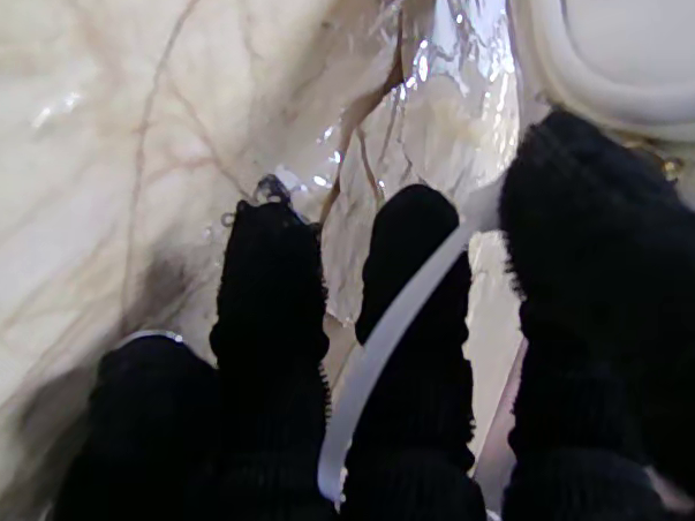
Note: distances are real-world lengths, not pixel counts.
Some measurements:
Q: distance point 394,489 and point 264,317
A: 0.033 metres
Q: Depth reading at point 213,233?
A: 0.133 metres
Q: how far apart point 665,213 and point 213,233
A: 0.092 metres
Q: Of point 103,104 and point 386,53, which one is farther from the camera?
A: point 386,53
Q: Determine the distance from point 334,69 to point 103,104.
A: 0.077 metres
